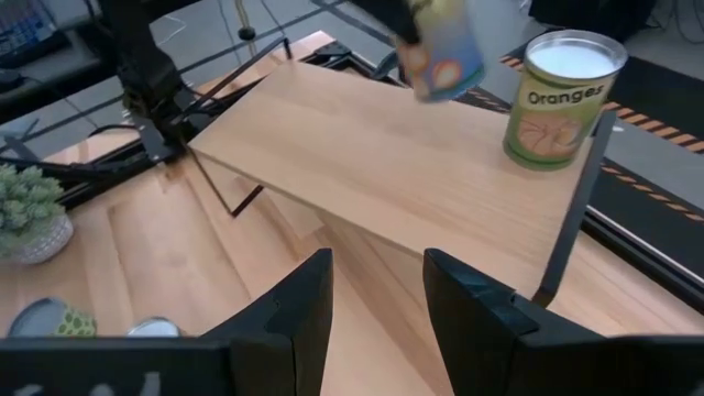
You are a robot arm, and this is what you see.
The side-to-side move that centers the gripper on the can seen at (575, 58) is one hundred sixty-two millimetres right.
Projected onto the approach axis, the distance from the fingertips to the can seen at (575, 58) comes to one hundred ninety-six millimetres.
